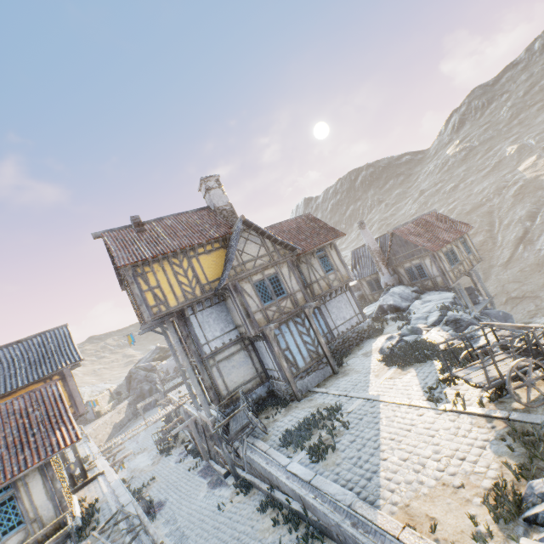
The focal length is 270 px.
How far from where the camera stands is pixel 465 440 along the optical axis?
22.5 feet

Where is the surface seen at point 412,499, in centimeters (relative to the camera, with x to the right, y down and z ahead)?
(311, 502, 601)

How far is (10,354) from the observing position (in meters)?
17.1

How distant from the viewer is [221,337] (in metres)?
15.6

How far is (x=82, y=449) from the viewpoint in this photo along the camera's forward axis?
26.5 meters

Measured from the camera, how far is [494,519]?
15.9ft

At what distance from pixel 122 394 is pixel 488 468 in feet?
192

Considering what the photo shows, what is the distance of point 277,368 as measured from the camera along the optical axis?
1448 cm

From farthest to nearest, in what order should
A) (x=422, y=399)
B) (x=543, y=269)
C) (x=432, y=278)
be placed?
(x=543, y=269) > (x=432, y=278) > (x=422, y=399)

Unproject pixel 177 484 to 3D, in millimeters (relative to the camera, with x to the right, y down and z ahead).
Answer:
(-6446, 14424, 18500)

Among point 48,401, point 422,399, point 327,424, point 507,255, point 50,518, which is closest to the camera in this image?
point 422,399

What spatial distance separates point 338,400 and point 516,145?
80578mm

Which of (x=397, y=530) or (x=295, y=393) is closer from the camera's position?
(x=397, y=530)

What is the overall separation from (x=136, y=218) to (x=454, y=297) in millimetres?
20581

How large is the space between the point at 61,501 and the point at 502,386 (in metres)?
17.4

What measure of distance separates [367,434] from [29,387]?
18.9 m

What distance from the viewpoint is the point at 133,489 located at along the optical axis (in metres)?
20.8

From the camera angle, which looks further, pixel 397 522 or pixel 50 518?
pixel 50 518

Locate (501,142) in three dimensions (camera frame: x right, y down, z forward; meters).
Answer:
(59.91, -33.78, 70.88)

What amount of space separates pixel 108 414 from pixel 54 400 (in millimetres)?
33905

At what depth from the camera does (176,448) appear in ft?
81.4

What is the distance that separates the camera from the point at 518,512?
189 inches

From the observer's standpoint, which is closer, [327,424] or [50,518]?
[327,424]
